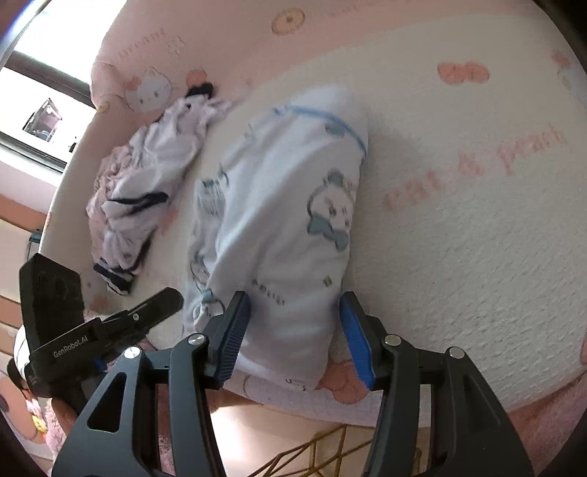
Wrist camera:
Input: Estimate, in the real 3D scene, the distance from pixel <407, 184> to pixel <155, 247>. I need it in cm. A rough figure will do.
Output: 33
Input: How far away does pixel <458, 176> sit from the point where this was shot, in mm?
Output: 95
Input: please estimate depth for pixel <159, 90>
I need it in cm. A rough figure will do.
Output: 40
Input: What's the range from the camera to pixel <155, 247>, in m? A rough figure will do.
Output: 0.29
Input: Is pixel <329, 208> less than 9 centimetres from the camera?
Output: No
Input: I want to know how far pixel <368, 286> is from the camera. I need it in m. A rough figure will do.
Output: 0.11
